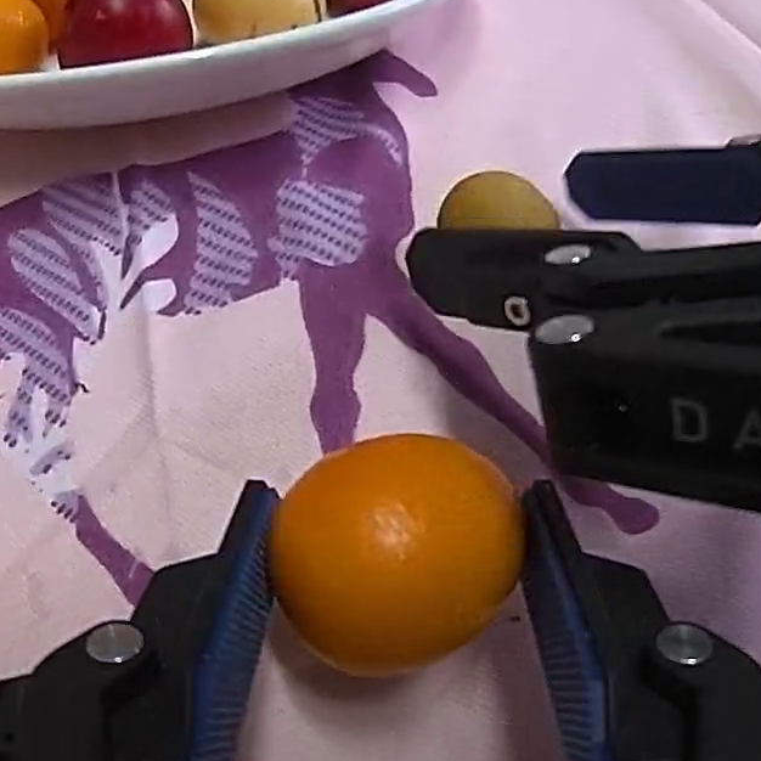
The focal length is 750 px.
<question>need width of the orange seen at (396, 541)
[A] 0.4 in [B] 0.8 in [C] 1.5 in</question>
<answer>[C] 1.5 in</answer>
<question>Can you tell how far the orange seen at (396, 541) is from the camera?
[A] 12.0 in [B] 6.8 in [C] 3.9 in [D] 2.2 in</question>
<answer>[C] 3.9 in</answer>
